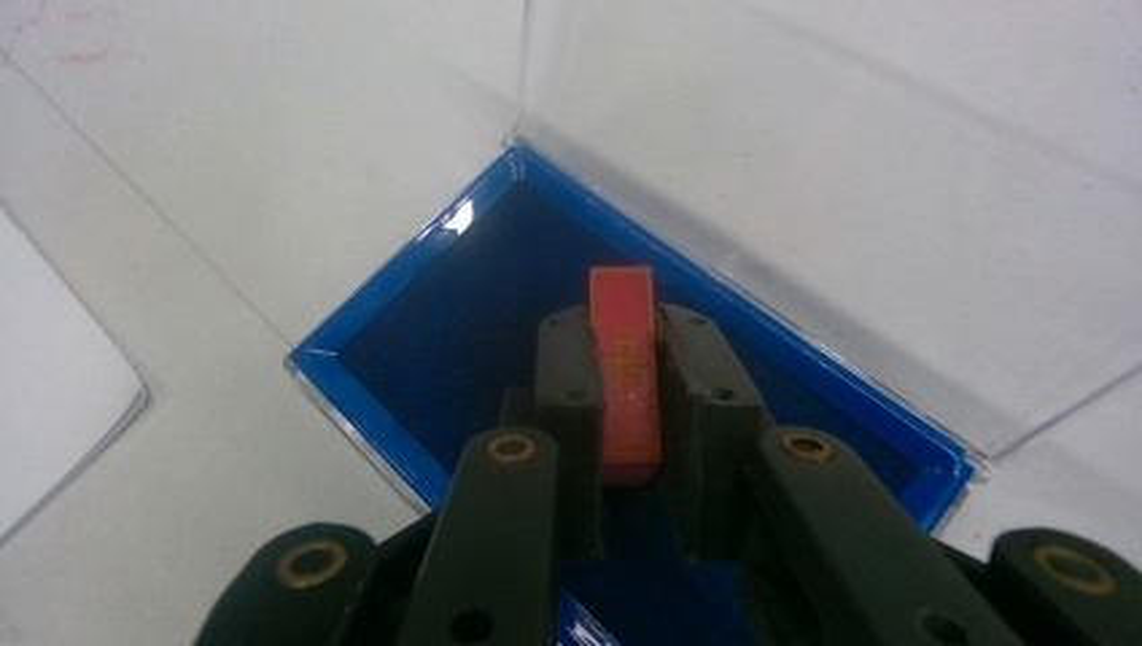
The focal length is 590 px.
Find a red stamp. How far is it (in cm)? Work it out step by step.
Pixel: (623, 370)
Edges: (620, 266), (628, 481)
Apparent span = √((628 − 620)² + (481 − 266)²) = 215 px
Actual span ≈ 3.8 cm
Depth = focal length × actual span / apparent span = 590 × 3.8 / 215 = 10.4 cm
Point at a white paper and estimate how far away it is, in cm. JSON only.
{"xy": [52, 391], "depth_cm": 16.3}
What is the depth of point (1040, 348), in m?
0.141
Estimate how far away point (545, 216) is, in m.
0.152
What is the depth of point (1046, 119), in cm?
16.5
